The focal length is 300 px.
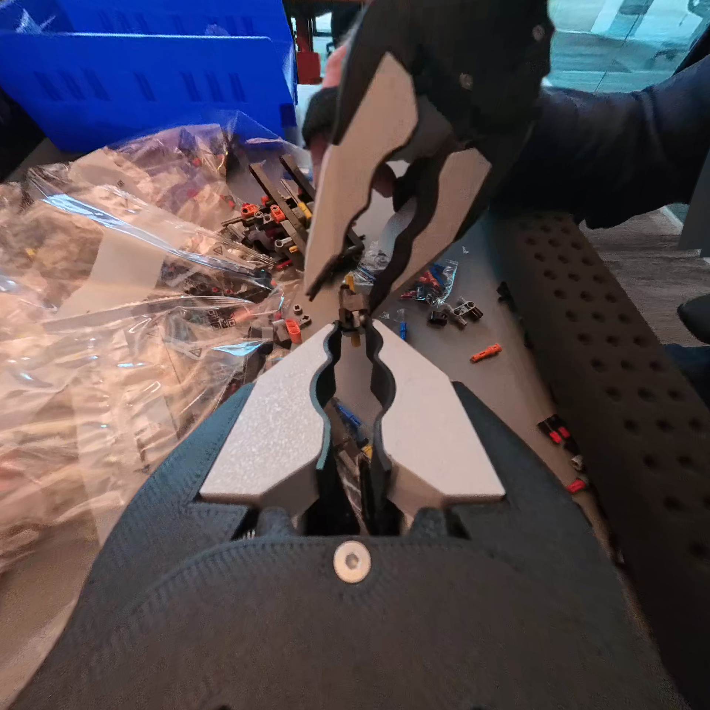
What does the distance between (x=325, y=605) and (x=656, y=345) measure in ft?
0.96

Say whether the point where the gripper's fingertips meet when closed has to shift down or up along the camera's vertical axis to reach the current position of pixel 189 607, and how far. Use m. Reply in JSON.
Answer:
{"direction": "down", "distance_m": 0.053}

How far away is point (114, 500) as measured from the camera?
0.14 m

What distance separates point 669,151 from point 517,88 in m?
0.25

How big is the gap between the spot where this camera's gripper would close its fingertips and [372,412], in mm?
79

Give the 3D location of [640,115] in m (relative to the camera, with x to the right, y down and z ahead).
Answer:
(0.252, -0.212, 0.263)

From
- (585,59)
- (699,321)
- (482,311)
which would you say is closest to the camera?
(482,311)

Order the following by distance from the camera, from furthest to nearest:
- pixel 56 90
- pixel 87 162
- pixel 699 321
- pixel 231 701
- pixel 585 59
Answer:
pixel 585 59, pixel 699 321, pixel 56 90, pixel 87 162, pixel 231 701

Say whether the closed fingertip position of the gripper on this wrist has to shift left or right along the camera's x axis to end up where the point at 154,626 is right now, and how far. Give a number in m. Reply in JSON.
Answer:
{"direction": "left", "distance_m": 0.029}

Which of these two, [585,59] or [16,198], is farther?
[585,59]

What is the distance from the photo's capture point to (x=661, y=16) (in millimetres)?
2724

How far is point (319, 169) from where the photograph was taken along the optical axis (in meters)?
0.16

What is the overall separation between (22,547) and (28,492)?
0.03 metres

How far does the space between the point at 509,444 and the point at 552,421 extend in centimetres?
16.3

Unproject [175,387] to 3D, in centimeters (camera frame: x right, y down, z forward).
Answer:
(-10.6, 1.9, 17.7)

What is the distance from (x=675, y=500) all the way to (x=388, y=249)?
21.3 centimetres

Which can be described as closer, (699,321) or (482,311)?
(482,311)

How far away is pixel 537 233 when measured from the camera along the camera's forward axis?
27.9cm

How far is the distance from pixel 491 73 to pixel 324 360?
0.483 ft

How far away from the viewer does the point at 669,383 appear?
20.3 cm

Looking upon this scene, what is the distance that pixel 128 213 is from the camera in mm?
235

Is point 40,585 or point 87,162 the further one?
point 87,162

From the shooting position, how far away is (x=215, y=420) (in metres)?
0.08

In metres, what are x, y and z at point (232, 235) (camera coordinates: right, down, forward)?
(-0.111, -0.108, 0.270)

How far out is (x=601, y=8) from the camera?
9.414ft

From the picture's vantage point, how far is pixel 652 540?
0.16 metres

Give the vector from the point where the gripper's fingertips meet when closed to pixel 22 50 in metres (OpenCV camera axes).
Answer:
(-0.305, -0.264, 0.122)
